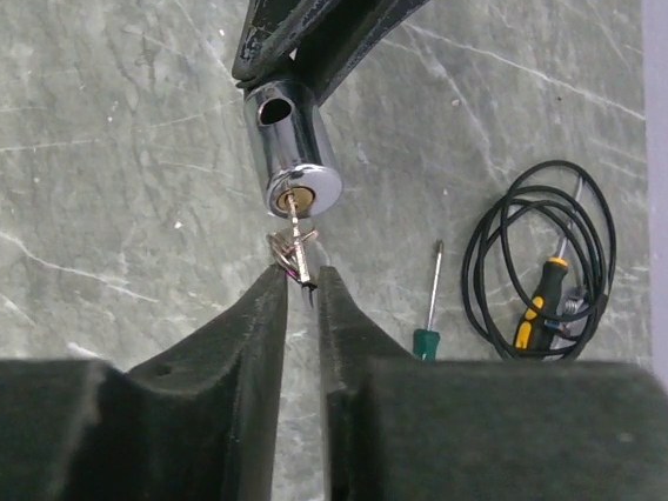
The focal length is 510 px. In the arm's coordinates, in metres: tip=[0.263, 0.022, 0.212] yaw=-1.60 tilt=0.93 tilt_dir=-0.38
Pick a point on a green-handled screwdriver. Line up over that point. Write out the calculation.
Green-handled screwdriver: pixel (426, 336)
Where the gripper would land: (181, 239)
Gap right in the image ≈ 0.189 m
Gap up in the image ≈ -0.083 m
Image right, in the arm's axes = (cos(yaw), sin(yaw)) = (cos(-1.60), sin(-1.60)) = (-0.029, -1.000)
Image up, in the arm's axes = (-sin(yaw), cos(yaw)) = (1.000, -0.029)
Move = gap right × image right + gap up × image up = 0.189 × (-0.029, -1.000) + (-0.083) × (1.000, -0.029) = (-0.088, -0.187) m
Target = tip + move = (0.263, 0.022) + (-0.088, -0.187) = (0.175, -0.165) m
Distance to move = √((-0.088)² + (-0.187)²) = 0.207 m
Lined up before the move (within 0.02 m)? 0.207 ≥ 0.02, so no
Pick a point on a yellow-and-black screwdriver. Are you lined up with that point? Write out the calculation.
Yellow-and-black screwdriver: pixel (533, 335)
Where the gripper would land: (181, 239)
Gap right in the image ≈ 0.299 m
Gap up in the image ≈ -0.092 m
Image right, in the arm's axes = (cos(yaw), sin(yaw)) = (cos(-1.60), sin(-1.60)) = (-0.029, -1.000)
Image up, in the arm's axes = (-sin(yaw), cos(yaw)) = (1.000, -0.029)
Move = gap right × image right + gap up × image up = 0.299 × (-0.029, -1.000) + (-0.092) × (1.000, -0.029) = (-0.101, -0.296) m
Target = tip + move = (0.263, 0.022) + (-0.101, -0.296) = (0.162, -0.274) m
Distance to move = √((-0.101)² + (-0.296)²) = 0.313 m
Lined up (within 0.02 m)? 0.313 ≥ 0.02, so no
